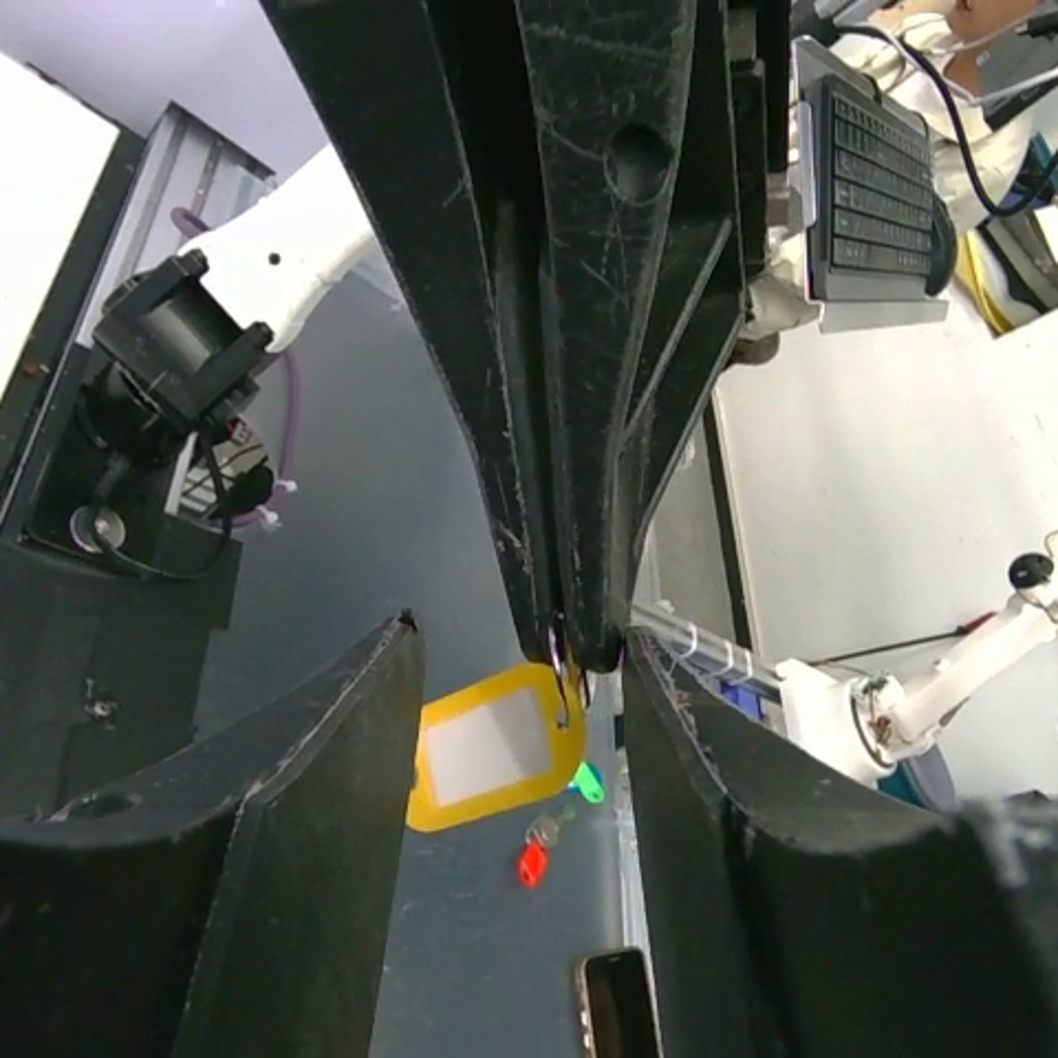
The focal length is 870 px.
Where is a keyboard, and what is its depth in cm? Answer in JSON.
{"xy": [871, 236], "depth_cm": 65.9}
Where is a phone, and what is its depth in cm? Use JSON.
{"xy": [611, 979], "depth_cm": 64.2}
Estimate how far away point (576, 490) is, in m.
0.13
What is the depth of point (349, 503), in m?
0.66
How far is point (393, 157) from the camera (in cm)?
11.2
